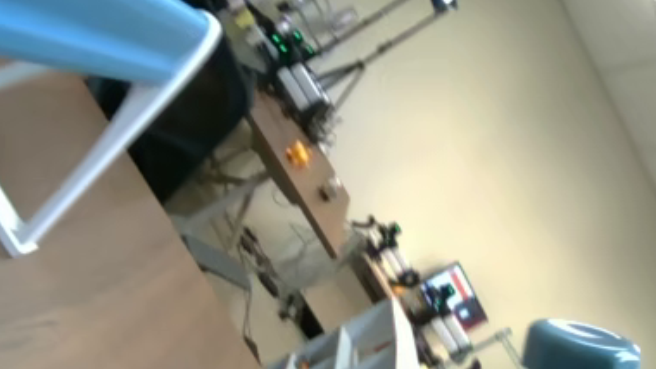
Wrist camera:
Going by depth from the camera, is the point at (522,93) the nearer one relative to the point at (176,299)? no
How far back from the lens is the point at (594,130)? roughly 4.14 meters
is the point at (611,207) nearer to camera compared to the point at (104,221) no
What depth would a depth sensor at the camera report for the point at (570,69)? roughly 4.11 meters
